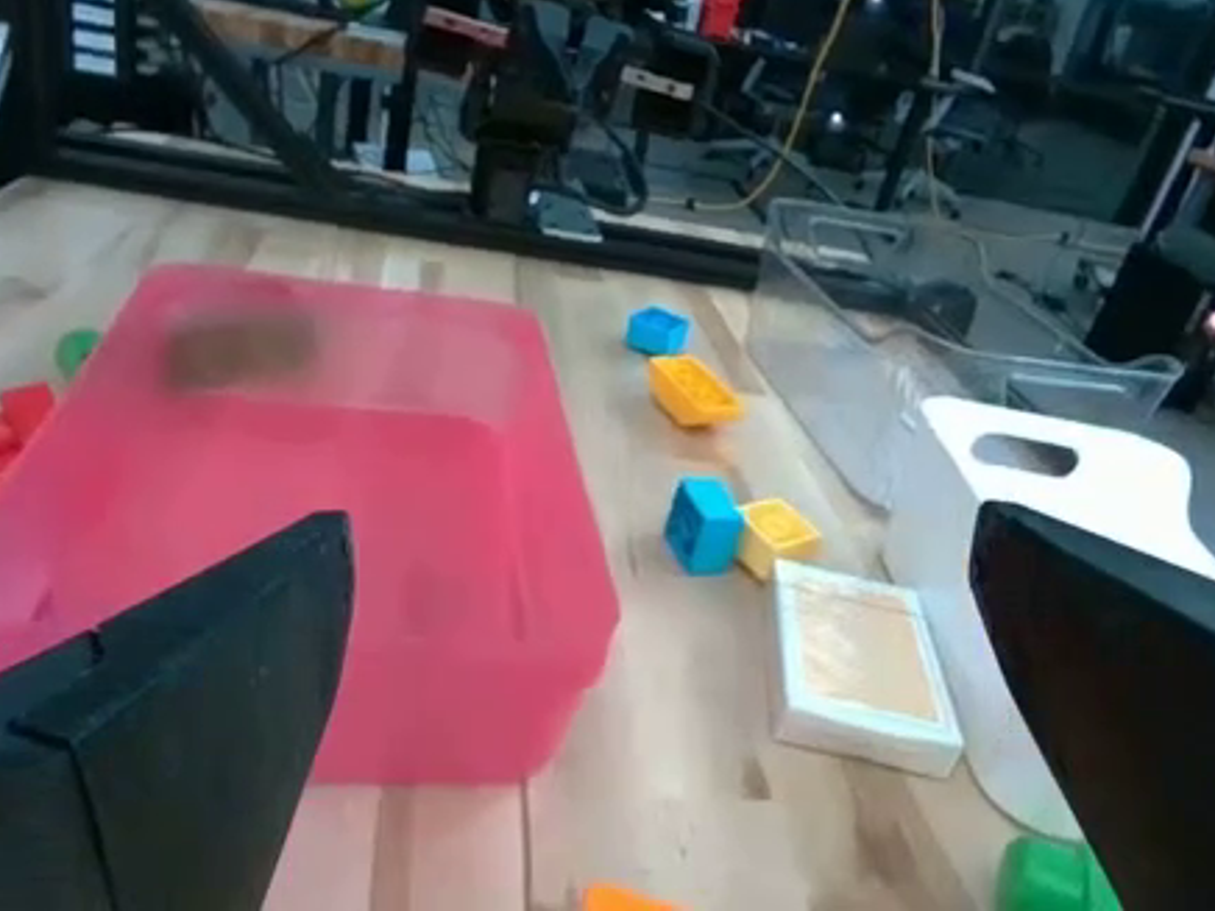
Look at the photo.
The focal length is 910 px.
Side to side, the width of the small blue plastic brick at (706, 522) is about 1.3 in.
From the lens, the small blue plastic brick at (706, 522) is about 15.9 in away.
